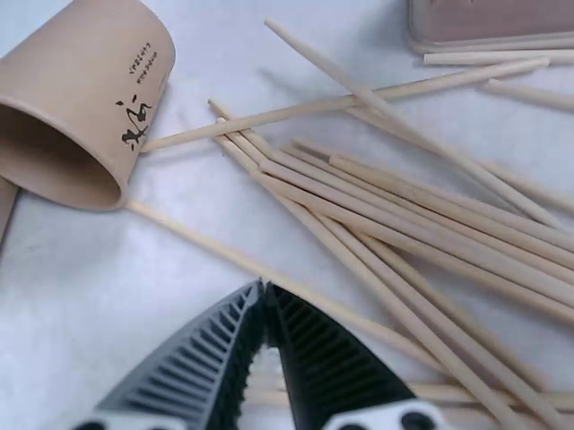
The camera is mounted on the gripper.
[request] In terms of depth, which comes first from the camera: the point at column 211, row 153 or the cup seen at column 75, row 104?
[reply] cup seen at column 75, row 104
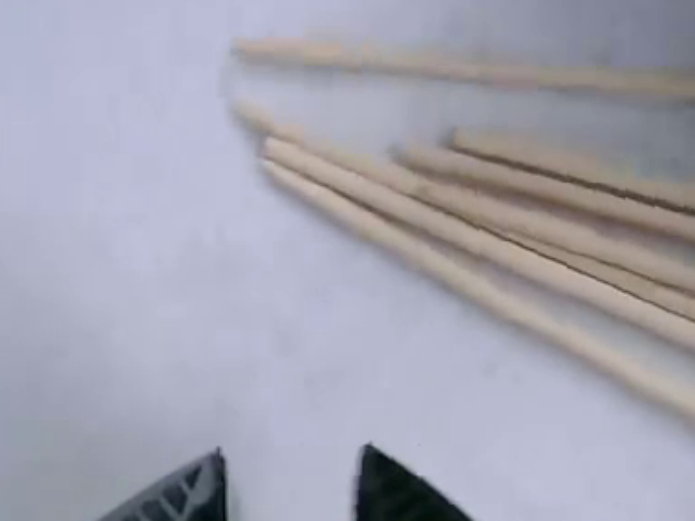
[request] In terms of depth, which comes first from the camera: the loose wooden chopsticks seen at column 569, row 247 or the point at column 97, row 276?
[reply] loose wooden chopsticks seen at column 569, row 247
